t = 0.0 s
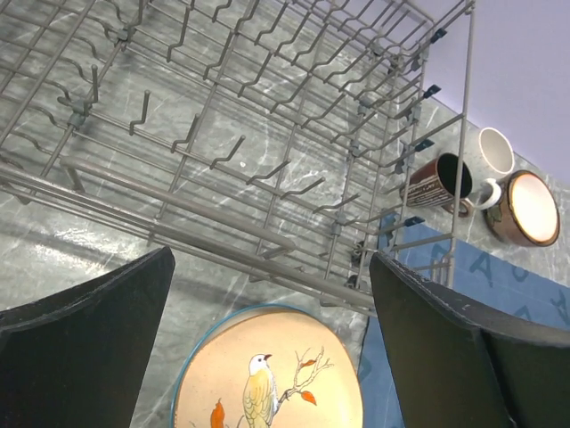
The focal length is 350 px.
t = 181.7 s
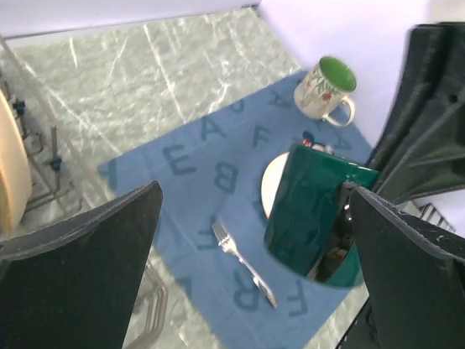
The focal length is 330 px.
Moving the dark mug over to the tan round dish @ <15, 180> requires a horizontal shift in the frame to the left.
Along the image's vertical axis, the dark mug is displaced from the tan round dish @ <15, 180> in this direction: down.
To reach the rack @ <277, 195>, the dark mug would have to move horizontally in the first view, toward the left.
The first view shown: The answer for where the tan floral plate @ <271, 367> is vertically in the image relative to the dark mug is down.
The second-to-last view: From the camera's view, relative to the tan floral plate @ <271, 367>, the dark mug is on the right.
